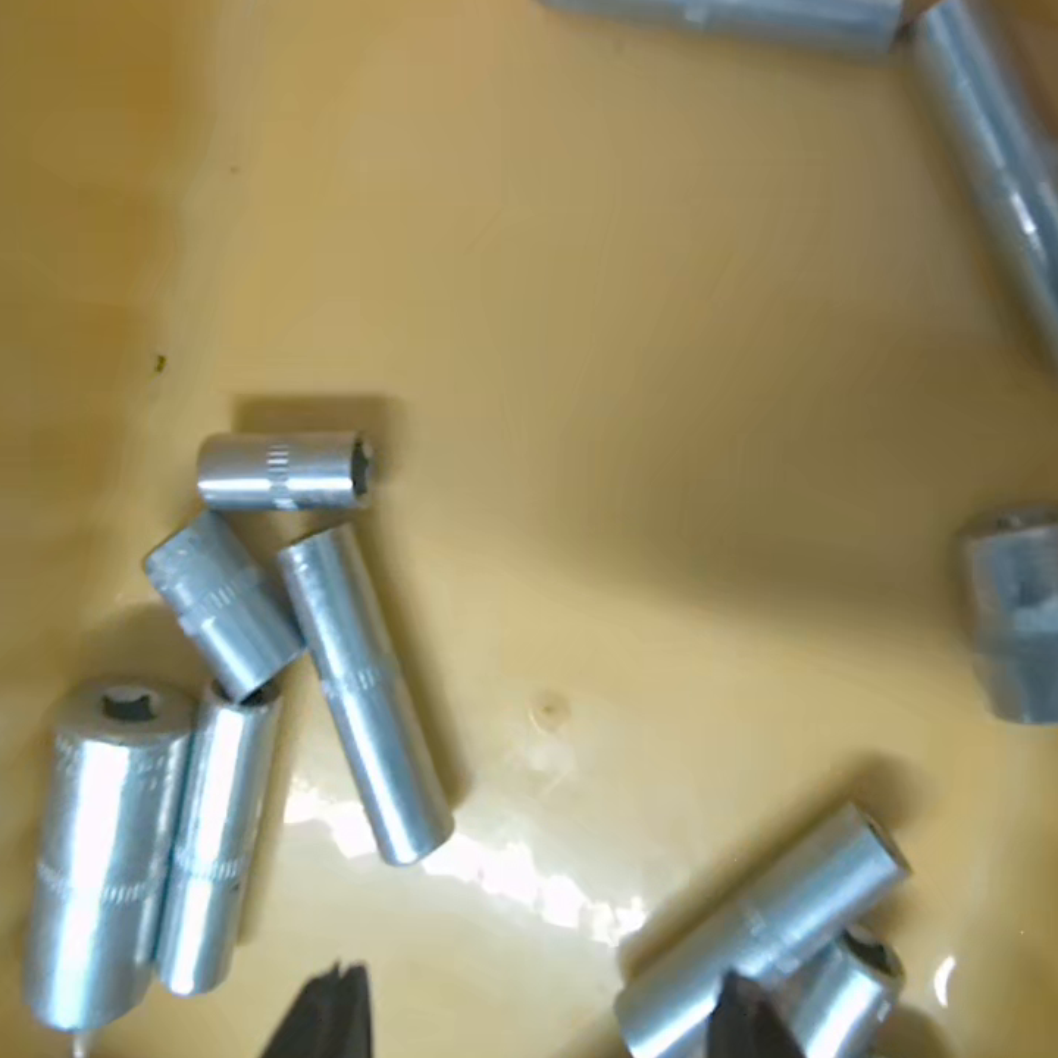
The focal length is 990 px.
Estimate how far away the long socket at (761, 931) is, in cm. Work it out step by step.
Actual size ≈ 4.7 cm
Edges: (626, 1044), (882, 832)
Size in the image = √((882 − 626)² + (1044 − 832)²) = 332 px
Depth = focal length × actual size ÷ size in the image = 990 × 4.7 ÷ 332 = 14.0 cm
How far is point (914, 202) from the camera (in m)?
0.131
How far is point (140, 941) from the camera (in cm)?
15.2
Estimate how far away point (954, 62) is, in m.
0.119
